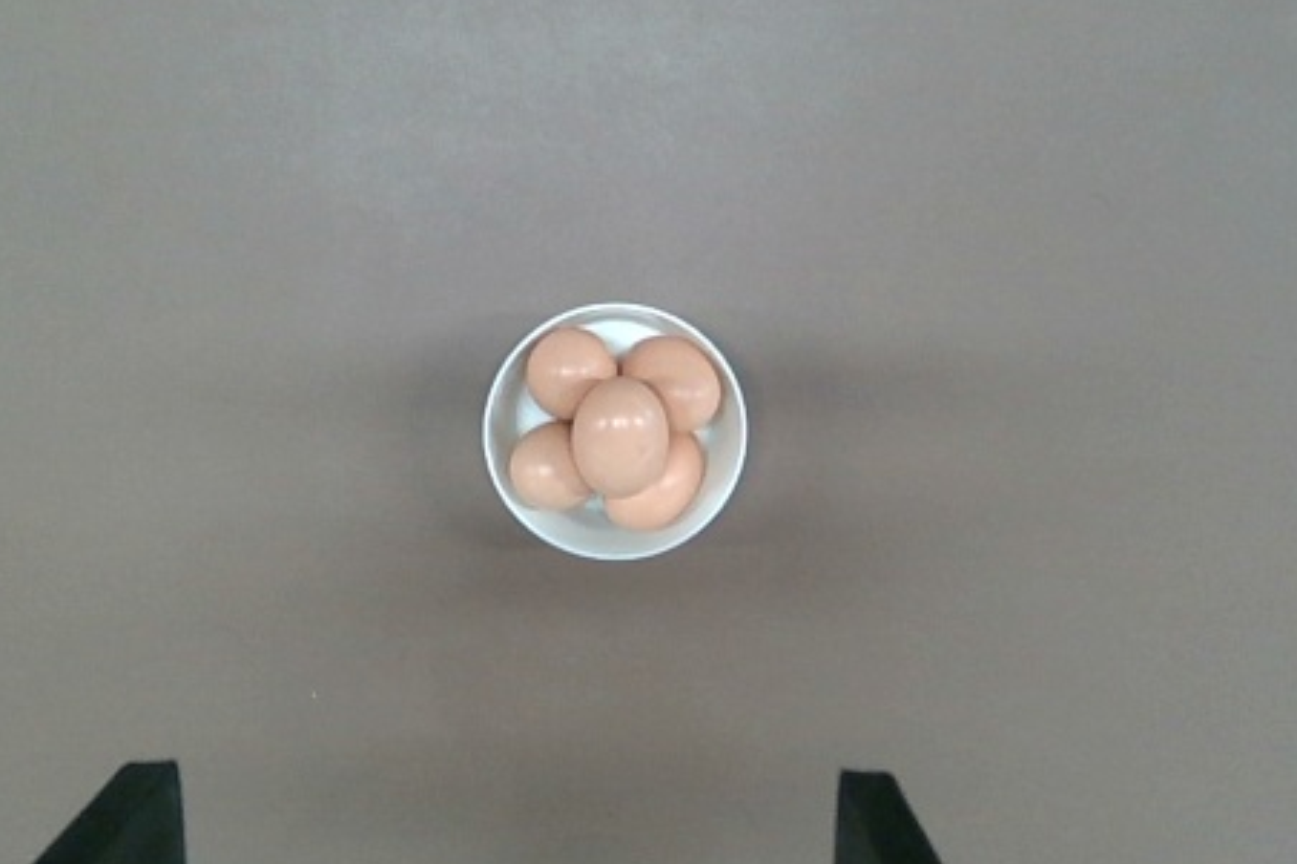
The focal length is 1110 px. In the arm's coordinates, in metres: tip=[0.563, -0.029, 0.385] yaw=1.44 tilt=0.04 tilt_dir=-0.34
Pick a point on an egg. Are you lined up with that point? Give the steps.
Egg: at (621, 426)
Going straight down, the gripper lands at: (566, 407)
Error right in the picture ≈ 0.024 m
Error up in the picture ≈ -0.004 m
Picture right, in the arm's axes = (cos(yaw), sin(yaw)) = (cos(1.44), sin(1.44)) = (0.130, 0.991)
Picture up, in the arm's axes = (-sin(yaw), cos(yaw)) = (-0.991, 0.130)
Move = error right × picture right + error up × picture up = 0.024 × (0.130, 0.991) + (-0.004) × (-0.991, 0.130) = (0.007, 0.023) m
Goal = tip + move = (0.563, -0.029) + (0.007, 0.023) = (0.570, -0.006) m
Length of the move = √(0.007² + 0.023²) = 0.024 m
Lined up (within 0.02 m)? 0.024 ≥ 0.02, so no
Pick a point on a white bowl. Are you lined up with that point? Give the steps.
White bowl: at (581, 529)
Going straight down, the gripper lands at: (566, 407)
Error right in the picture ≈ 0.006 m
Error up in the picture ≈ -0.059 m
Picture right, in the arm's axes = (cos(yaw), sin(yaw)) = (cos(1.44), sin(1.44)) = (0.130, 0.991)
Picture up, in the arm's axes = (-sin(yaw), cos(yaw)) = (-0.991, 0.130)
Move = error right × picture right + error up × picture up = 0.006 × (0.130, 0.991) + (-0.059) × (-0.991, 0.130) = (0.059, -0.002) m
Goal = tip + move = (0.563, -0.029) + (0.059, -0.002) = (0.622, -0.031) m
Length of the move = √(0.059² + (-0.002)²) = 0.059 m
Lined up (within 0.02 m)? 0.059 ≥ 0.02, so no
